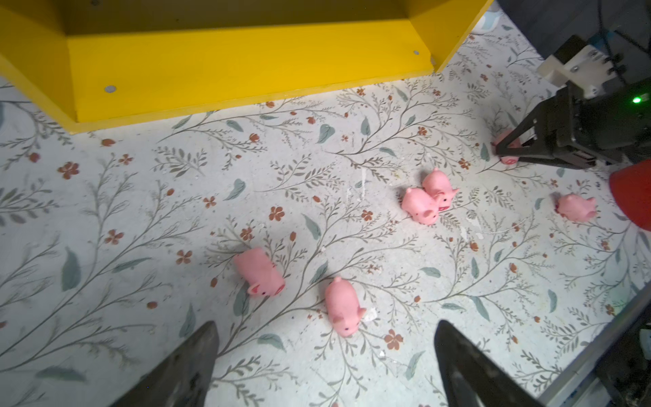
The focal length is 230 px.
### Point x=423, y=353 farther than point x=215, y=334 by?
13.5 centimetres

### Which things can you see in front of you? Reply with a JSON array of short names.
["pink toy pigs", "yellow box", "patterned tabletop", "black robot gripper", "red object at the right edge"]

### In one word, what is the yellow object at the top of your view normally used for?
Storage

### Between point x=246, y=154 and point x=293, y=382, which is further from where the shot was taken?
point x=246, y=154

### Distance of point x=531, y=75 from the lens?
46.3 centimetres

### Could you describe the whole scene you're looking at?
Several small pink toy pigs are scattered over a white surface printed with leafy sprigs and small flowers. A yellow box sits along the top, and a black robot gripper reaches in from the right towards one of the pigs. The blurry dark tips of your own gripper show at the bottom.

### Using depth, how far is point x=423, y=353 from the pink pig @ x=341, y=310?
10.2 centimetres

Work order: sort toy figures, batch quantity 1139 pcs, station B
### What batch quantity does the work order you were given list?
1139 pcs

